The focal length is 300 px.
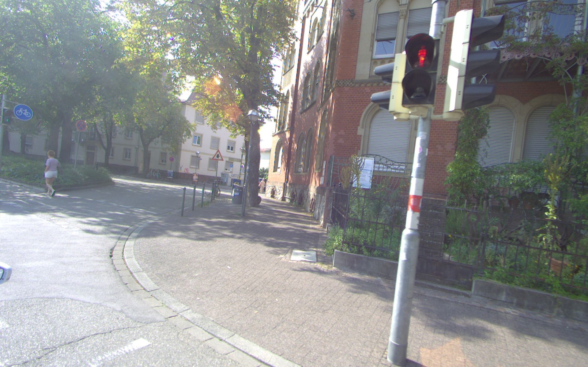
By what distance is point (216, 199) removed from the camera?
58.6 ft

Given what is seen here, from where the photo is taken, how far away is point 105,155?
45417 millimetres

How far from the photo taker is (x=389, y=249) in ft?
17.0

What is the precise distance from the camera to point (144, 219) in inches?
349

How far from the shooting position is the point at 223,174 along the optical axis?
138ft

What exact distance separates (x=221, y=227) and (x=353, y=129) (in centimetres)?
597

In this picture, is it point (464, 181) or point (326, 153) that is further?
point (326, 153)

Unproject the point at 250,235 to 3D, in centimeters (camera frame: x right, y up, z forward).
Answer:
(-113, -107, 764)

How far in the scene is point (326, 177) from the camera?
11.7 m

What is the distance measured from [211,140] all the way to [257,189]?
104ft

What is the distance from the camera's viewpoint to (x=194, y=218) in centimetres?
994

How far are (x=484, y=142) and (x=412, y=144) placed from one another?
2.18 metres

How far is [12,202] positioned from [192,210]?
5.27 metres

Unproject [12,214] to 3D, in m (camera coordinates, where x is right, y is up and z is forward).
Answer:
(-6.84, -0.53, 7.30)

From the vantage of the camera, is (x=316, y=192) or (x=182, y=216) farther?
(x=316, y=192)

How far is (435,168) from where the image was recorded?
1008cm

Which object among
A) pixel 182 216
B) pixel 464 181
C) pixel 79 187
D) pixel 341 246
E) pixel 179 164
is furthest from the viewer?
pixel 179 164

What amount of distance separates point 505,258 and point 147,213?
9623 mm

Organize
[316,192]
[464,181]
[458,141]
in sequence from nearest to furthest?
[464,181] → [458,141] → [316,192]

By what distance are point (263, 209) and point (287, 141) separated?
9.97 metres

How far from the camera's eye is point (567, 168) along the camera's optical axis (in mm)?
6938

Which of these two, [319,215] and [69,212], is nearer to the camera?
[69,212]

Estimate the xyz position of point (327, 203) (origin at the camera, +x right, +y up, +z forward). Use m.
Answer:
(1.04, -0.37, 9.70)
